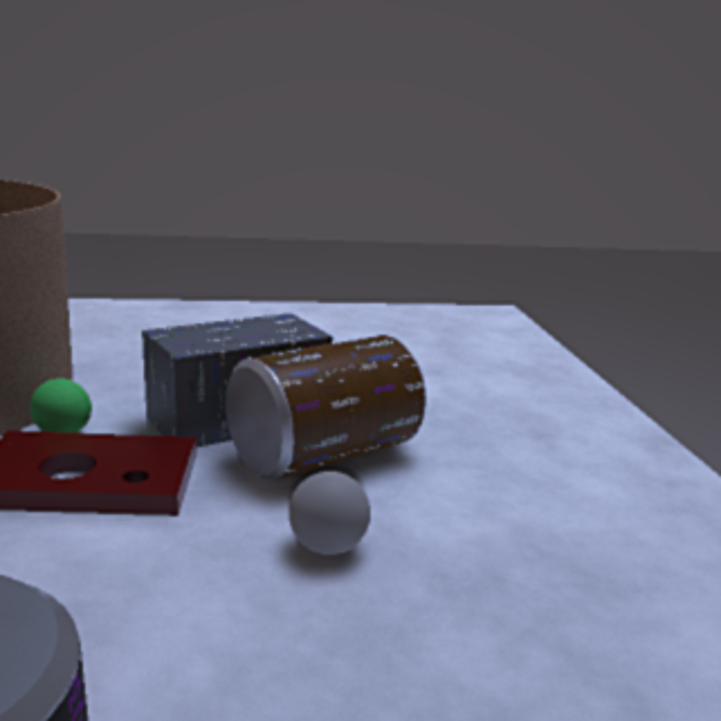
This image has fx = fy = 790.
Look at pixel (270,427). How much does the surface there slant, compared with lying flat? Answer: roughly 89°
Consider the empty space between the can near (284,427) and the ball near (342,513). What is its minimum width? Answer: roughly 0.034 meters
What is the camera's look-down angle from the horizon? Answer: roughly 19°
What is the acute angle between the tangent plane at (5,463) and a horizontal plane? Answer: roughly 0°
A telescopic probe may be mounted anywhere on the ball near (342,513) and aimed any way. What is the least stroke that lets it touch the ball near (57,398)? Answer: roughly 0.175 meters
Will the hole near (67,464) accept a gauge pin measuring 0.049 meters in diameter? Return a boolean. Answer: false
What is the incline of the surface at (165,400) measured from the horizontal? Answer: roughly 90°
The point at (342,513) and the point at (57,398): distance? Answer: roughly 0.220 meters
